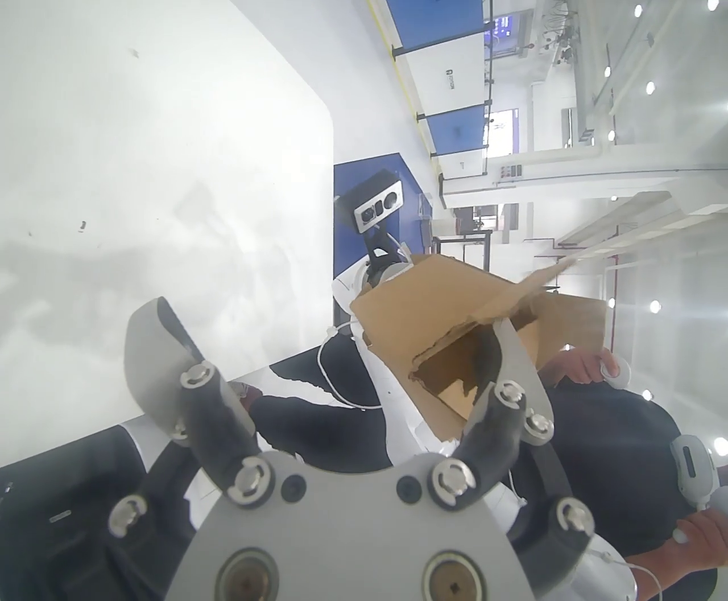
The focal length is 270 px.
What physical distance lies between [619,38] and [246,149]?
6.797 meters

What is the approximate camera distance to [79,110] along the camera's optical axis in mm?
239

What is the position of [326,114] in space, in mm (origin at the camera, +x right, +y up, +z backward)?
(-67, 459, -660)

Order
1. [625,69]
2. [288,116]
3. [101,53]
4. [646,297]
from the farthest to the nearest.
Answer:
[646,297] > [625,69] > [288,116] > [101,53]

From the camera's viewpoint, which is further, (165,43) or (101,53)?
(165,43)

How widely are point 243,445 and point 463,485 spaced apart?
52 millimetres

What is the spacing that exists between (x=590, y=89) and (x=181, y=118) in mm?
6785

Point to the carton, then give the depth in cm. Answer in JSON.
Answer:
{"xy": [455, 296], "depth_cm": 15.6}

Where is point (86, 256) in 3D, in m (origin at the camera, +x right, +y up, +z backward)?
(-0.265, 0.043, -0.254)

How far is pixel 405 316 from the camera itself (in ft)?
0.533

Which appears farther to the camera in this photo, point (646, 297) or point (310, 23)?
point (646, 297)

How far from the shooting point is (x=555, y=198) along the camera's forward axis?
5022mm

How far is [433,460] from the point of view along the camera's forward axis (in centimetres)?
6.1

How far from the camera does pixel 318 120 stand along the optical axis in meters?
0.633

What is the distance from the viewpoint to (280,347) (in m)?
0.538

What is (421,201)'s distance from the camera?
3.604ft

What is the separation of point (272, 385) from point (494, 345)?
1412 millimetres

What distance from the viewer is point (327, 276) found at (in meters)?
0.698
